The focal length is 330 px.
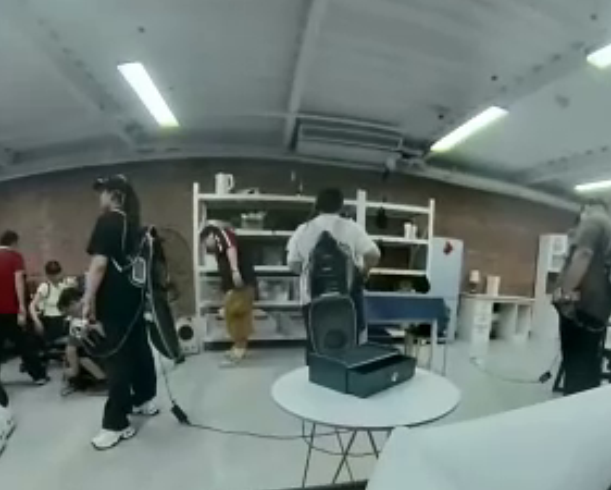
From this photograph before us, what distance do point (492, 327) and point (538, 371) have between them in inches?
79.04

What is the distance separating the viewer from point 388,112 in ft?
12.968

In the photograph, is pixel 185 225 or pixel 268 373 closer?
pixel 268 373

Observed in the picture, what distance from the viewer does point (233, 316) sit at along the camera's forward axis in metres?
3.345

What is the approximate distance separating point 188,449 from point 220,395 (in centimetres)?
83.5

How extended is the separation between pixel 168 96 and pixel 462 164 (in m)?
4.100

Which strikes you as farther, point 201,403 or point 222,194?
point 222,194

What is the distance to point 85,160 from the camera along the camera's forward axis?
4364 mm

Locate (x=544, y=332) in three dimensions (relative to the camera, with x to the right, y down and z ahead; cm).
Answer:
(393.9, 119.9, 443.8)

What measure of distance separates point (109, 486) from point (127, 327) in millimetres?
966

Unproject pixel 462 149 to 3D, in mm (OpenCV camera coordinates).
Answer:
(2196, -1506, 4642)

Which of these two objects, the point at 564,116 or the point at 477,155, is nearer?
the point at 564,116

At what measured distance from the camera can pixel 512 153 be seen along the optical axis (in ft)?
14.429

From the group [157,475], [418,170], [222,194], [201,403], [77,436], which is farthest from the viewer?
[418,170]

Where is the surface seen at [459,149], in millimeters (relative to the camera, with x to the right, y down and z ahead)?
(2164, -1502, 4648)

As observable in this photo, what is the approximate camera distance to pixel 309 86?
3.538 metres

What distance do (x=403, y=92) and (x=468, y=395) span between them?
3.101 meters

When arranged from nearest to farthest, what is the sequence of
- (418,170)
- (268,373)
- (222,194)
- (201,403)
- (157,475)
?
(157,475) → (201,403) → (268,373) → (222,194) → (418,170)

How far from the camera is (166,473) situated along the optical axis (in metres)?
1.356

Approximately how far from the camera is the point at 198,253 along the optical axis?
406.4cm

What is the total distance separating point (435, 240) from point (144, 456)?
13.595 feet

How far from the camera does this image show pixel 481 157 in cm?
477.8

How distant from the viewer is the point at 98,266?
6.238 ft
